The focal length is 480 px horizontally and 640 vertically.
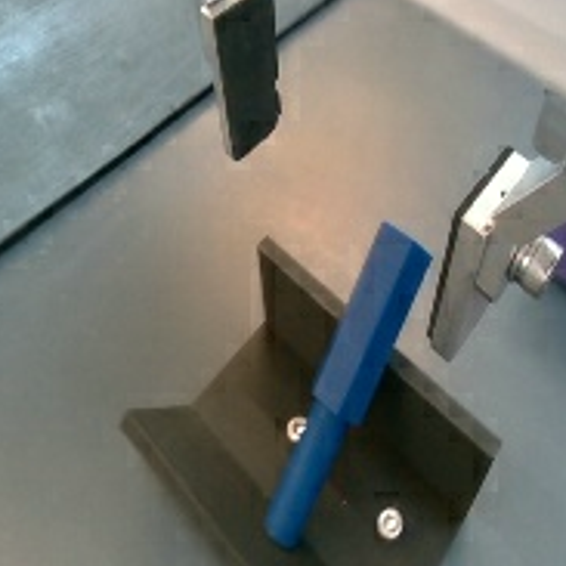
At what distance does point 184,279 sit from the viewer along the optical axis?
0.917ft

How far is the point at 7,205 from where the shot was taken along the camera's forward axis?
0.29 m

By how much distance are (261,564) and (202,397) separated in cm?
8.0

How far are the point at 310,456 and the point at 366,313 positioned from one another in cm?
4.6

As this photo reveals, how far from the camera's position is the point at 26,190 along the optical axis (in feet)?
0.99

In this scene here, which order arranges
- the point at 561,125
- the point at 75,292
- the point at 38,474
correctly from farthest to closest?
the point at 75,292, the point at 38,474, the point at 561,125

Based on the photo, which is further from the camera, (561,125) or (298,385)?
(298,385)

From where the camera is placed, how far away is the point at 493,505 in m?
0.20

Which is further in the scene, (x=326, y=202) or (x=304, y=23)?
(x=304, y=23)

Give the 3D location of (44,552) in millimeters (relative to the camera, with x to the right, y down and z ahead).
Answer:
(-102, 87, 209)

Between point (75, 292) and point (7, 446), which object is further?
point (75, 292)

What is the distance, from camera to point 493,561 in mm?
192

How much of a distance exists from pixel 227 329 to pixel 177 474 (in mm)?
88

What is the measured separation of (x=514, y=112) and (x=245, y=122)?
24.8 cm

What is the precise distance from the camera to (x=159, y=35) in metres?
0.35

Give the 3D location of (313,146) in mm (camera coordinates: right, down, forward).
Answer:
(22, -69, 332)

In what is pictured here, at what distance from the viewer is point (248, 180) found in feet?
1.04

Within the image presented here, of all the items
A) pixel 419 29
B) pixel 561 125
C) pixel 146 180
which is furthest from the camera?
pixel 419 29

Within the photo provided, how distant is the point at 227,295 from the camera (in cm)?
27.2

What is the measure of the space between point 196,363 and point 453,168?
19.0 cm

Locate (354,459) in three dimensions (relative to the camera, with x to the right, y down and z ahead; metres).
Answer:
(0.032, 0.059, 0.211)

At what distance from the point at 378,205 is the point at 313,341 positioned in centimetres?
10.7

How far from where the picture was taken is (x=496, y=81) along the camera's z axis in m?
0.36
